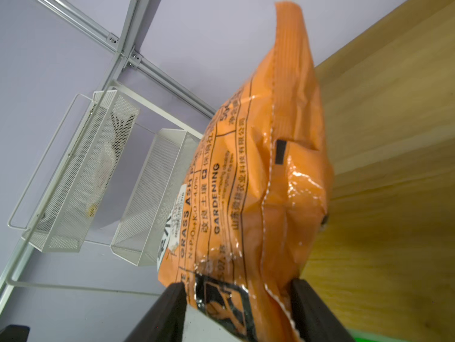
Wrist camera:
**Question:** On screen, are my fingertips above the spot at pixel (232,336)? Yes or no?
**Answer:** Yes

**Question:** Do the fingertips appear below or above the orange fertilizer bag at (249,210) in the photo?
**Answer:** Below

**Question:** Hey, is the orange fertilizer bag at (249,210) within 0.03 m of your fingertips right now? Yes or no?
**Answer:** No

